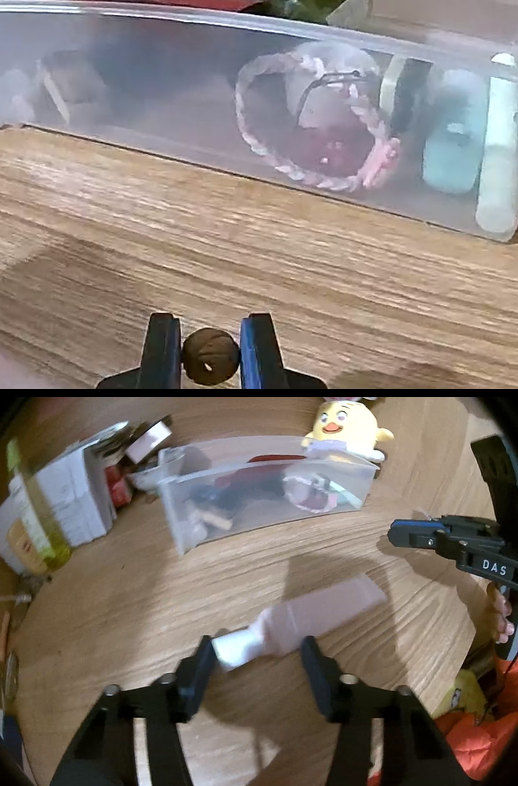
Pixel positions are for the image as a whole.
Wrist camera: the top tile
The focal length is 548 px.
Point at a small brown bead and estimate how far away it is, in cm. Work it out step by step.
Position in the image: (211, 357)
Opposite edges: (210, 327), (210, 386)
Size in the image = 386 - 327 = 59 px
Real size ~ 1.4 cm
Depth = focal length * real size / size in the image = 548 * 1.4 / 59 = 13.0 cm
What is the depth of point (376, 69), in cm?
15.3
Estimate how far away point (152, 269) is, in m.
0.195
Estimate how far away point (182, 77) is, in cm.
19.3
